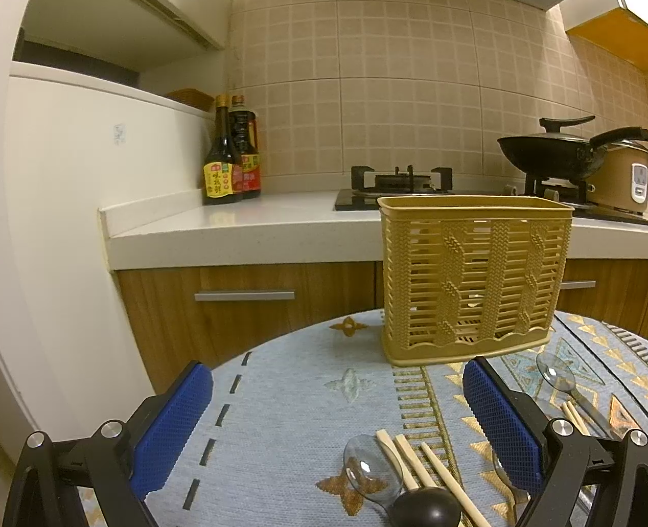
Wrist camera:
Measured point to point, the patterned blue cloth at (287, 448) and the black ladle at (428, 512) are 0.11 metres apart.
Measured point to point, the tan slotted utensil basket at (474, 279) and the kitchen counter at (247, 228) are 0.26 metres apart.
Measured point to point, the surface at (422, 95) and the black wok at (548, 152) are 0.44 metres apart.
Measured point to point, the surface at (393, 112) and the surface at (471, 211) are 0.76 metres apart.
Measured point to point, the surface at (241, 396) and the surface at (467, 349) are 0.21 metres apart.
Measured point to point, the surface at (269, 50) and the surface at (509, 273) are 0.94 metres apart.
